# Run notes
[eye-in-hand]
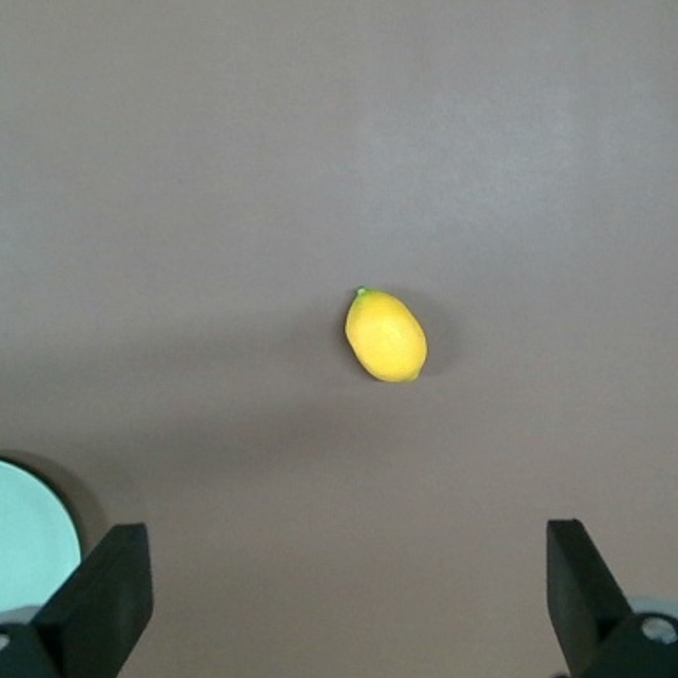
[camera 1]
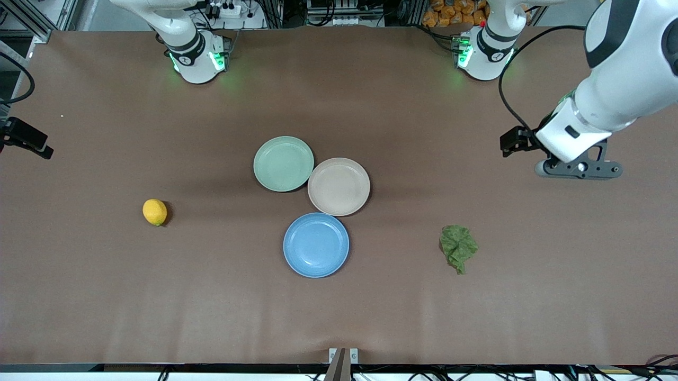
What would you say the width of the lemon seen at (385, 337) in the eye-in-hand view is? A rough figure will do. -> About 9 cm
